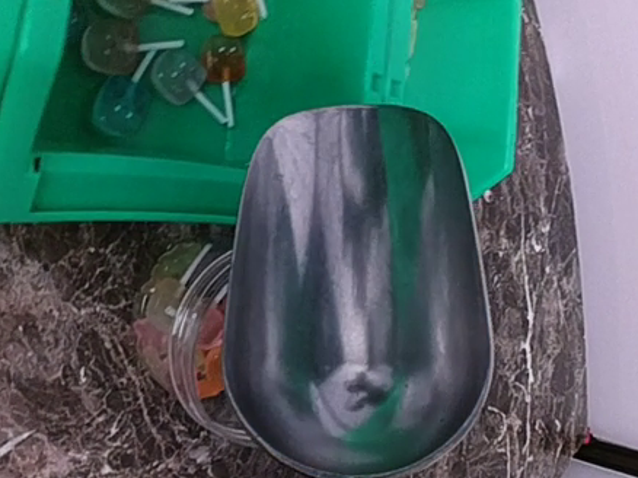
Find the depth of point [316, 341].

roughly 101 millimeters

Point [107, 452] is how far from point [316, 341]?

roughly 165 millimeters

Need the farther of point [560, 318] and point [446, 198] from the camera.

point [560, 318]

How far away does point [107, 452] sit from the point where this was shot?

roughly 207 millimeters

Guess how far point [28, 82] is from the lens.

roughly 95 millimeters

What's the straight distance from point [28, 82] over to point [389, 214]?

roughly 88 millimeters

